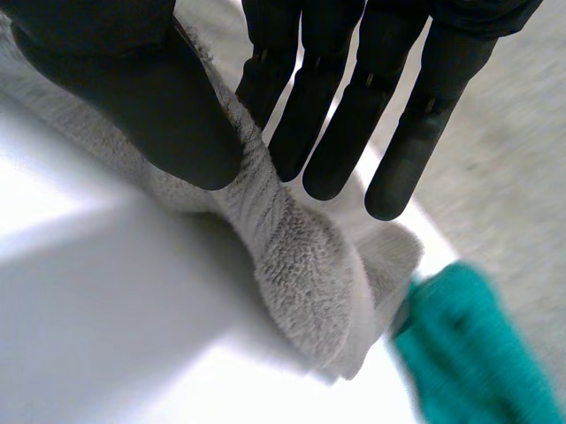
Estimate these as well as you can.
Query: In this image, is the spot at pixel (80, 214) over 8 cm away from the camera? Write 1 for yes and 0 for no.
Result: 1
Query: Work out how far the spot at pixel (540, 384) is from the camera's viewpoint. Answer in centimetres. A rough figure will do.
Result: 22
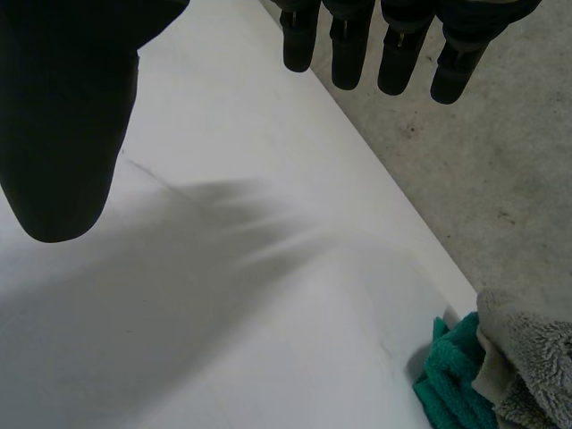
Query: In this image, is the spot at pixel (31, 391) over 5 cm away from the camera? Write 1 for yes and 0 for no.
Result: 1
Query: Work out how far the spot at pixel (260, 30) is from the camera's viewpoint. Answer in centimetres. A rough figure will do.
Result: 59
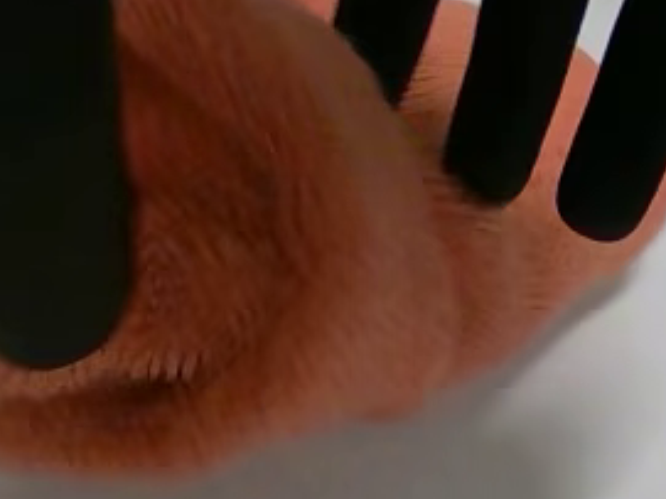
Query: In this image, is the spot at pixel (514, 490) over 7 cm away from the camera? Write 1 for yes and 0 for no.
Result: 1
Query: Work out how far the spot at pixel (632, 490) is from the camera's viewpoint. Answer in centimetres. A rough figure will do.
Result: 20
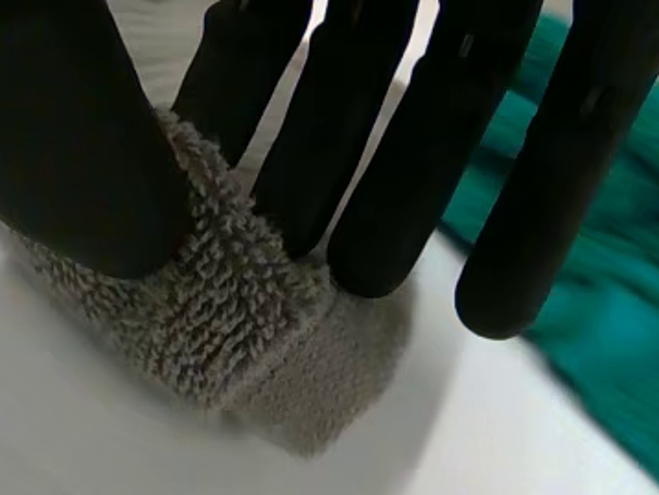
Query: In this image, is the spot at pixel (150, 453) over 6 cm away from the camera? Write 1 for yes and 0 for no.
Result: 1
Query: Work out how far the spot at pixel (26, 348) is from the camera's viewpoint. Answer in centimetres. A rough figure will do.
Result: 12
